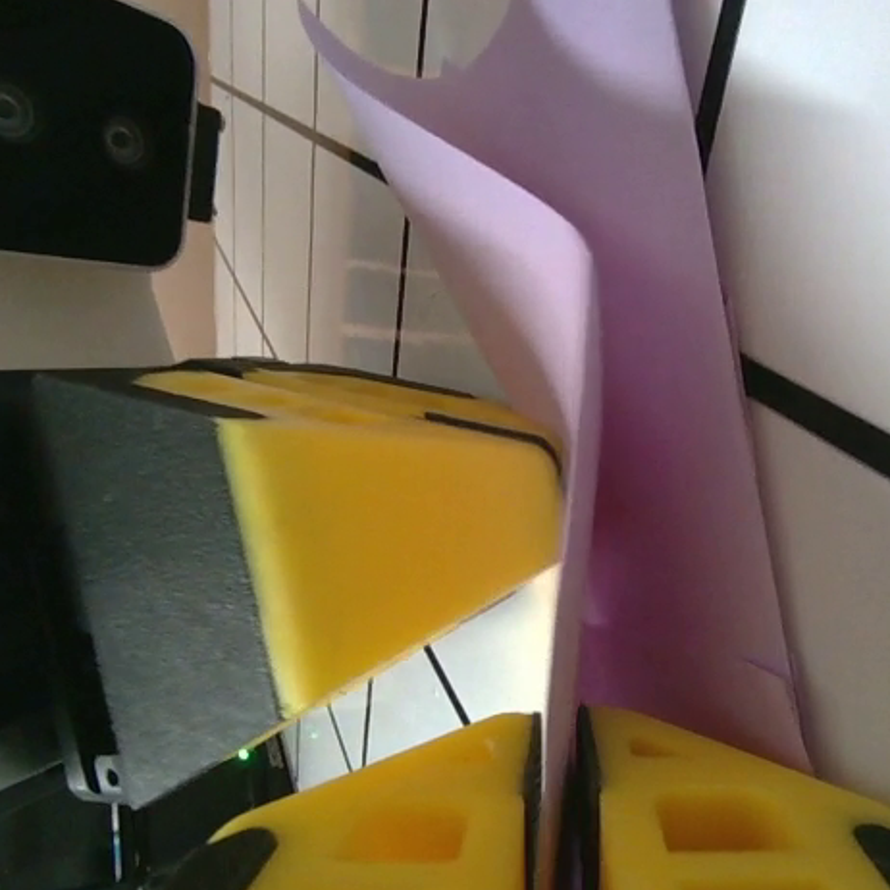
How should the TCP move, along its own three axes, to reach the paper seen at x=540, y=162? 0.3 centimeters left, then 6.3 centimeters up, then 5.4 centimeters forward
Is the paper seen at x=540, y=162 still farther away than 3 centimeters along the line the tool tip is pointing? yes
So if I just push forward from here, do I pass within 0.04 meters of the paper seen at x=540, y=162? no
